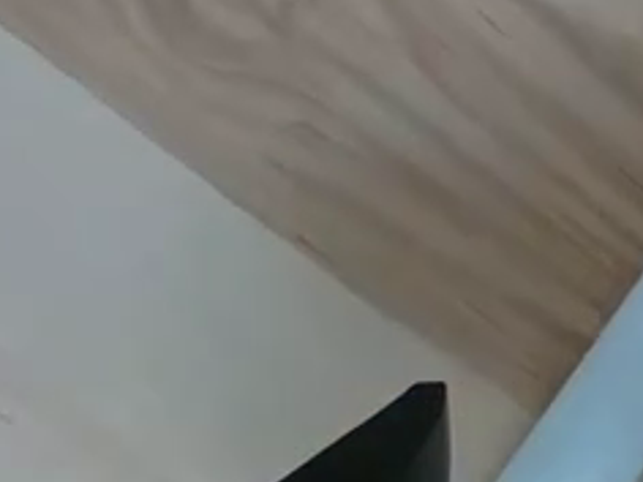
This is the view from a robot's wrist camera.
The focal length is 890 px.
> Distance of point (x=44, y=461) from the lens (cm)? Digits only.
15.0
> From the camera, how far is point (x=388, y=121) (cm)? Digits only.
12.0
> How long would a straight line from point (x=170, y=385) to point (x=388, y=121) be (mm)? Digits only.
53
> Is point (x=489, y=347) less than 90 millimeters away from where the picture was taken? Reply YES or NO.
NO
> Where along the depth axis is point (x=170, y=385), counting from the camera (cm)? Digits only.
14.0
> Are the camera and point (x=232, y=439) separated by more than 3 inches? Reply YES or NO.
YES
